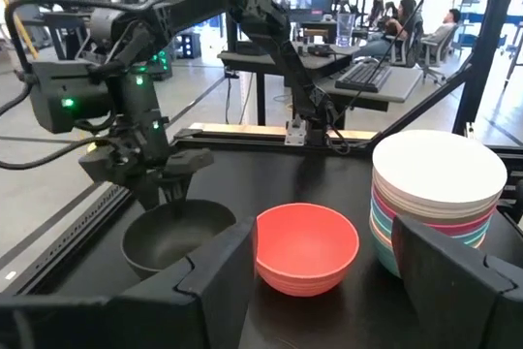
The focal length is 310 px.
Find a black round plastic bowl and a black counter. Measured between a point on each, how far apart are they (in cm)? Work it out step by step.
Black round plastic bowl: pixel (174, 236), depth ≈ 48.9 cm
Black counter: pixel (305, 184), depth ≈ 68.6 cm
Gap in the image plane ≈ 22.3 cm
Depth gap = 68.6 - 48.9 = 19.7 cm
Distance = √(gap in the image plane² + depth gap²) = √(22.3² + 19.7²) = 29.8 cm
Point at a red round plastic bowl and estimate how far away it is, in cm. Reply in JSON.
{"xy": [307, 246], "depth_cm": 47.9}
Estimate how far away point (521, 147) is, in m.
0.870
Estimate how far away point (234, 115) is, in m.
3.422
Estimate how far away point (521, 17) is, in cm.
444.9
